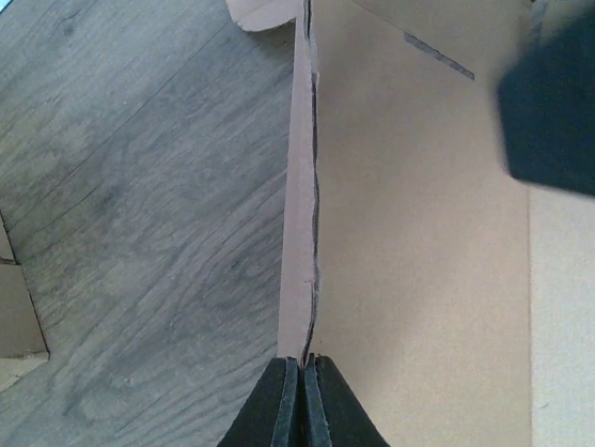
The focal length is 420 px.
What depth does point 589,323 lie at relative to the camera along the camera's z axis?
0.24 metres

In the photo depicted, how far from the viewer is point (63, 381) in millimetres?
368

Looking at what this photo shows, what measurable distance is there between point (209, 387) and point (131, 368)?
0.08 m

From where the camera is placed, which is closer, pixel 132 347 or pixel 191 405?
pixel 191 405

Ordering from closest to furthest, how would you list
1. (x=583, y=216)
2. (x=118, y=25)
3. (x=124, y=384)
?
(x=583, y=216), (x=124, y=384), (x=118, y=25)

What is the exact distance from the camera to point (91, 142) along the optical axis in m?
0.39

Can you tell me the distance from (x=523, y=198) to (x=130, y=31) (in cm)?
36.7

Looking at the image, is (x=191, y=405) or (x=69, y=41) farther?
(x=69, y=41)

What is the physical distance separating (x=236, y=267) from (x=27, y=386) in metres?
0.24

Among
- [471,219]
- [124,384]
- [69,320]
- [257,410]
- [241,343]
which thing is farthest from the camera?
[69,320]

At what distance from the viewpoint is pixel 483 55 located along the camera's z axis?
0.23 m

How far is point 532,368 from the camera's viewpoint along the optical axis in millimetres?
245

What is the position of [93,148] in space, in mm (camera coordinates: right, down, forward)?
(-191, -71, 391)

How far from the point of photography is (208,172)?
343 millimetres

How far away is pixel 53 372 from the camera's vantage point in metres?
0.37

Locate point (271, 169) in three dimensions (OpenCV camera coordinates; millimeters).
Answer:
(-20, -41, 323)

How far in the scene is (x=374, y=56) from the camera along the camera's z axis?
19.1 cm

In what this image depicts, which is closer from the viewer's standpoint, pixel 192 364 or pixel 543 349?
pixel 543 349

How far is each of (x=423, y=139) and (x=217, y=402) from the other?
0.24 m

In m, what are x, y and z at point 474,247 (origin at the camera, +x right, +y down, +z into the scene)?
(0.094, 0.013, 0.221)

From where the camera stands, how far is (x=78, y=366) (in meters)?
0.36

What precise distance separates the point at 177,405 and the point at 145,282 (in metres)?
0.10

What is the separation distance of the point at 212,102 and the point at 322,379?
31.3cm
